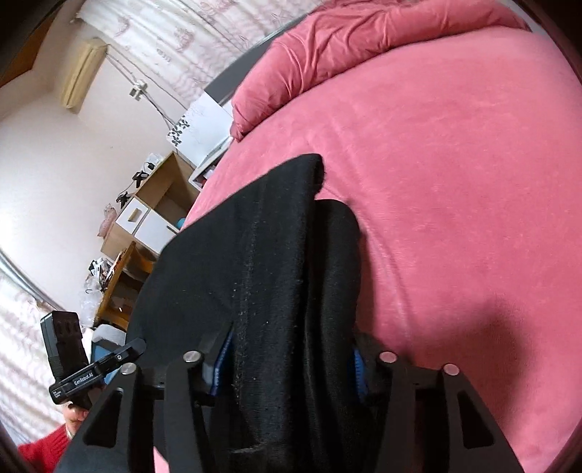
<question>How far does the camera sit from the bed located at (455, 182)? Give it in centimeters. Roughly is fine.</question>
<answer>Estimated at 12 cm.</answer>
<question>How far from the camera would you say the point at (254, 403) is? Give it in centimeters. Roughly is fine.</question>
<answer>Somewhere near 7 cm.</answer>
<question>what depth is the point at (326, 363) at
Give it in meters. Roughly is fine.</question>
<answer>About 0.08 m from the camera.</answer>
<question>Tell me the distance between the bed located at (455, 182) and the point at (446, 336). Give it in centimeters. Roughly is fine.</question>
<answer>Around 10 cm.</answer>
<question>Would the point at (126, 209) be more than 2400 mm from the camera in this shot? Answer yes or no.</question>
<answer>No.</answer>
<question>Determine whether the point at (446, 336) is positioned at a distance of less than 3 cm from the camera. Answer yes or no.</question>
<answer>No.</answer>
